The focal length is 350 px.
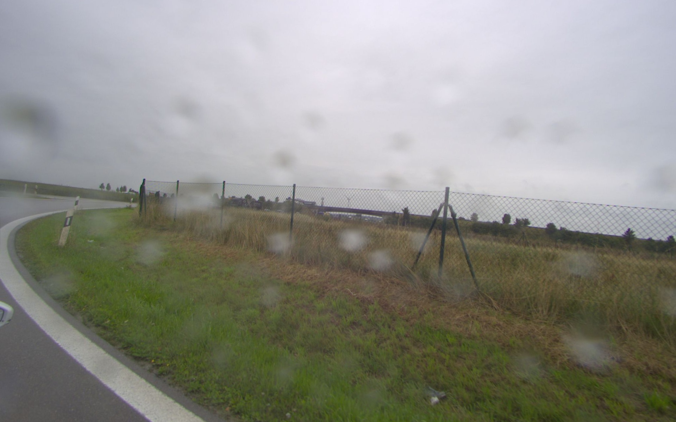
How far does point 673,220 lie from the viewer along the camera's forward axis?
4.47 m

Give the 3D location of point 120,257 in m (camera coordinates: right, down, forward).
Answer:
(-5.57, 0.91, 8.83)

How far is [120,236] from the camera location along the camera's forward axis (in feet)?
36.0

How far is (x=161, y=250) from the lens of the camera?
9115 mm

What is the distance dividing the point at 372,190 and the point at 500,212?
2.21m

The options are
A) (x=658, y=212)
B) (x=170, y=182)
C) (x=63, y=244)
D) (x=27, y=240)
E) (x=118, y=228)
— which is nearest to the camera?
(x=658, y=212)

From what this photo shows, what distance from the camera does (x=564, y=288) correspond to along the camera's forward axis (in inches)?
197

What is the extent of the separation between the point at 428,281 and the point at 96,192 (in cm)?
5723

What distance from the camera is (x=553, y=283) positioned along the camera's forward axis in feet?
16.5

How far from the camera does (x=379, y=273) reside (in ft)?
20.9

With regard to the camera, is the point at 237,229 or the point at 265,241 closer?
the point at 265,241

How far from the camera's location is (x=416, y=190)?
593 cm

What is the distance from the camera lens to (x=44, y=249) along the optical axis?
8.02 metres

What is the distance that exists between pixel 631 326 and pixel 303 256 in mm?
5553

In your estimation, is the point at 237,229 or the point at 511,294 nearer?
the point at 511,294

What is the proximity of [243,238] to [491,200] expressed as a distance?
20.3 feet

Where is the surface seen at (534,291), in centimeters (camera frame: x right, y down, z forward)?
(288, 100, 513)

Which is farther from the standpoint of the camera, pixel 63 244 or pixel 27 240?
pixel 27 240

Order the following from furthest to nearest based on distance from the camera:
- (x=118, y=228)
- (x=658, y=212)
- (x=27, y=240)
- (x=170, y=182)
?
1. (x=118, y=228)
2. (x=170, y=182)
3. (x=27, y=240)
4. (x=658, y=212)

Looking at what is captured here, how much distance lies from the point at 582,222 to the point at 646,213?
70 cm

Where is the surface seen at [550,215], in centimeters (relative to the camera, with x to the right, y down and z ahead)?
(308, -8, 508)

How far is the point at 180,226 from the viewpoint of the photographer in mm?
11335

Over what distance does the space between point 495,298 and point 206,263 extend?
236 inches
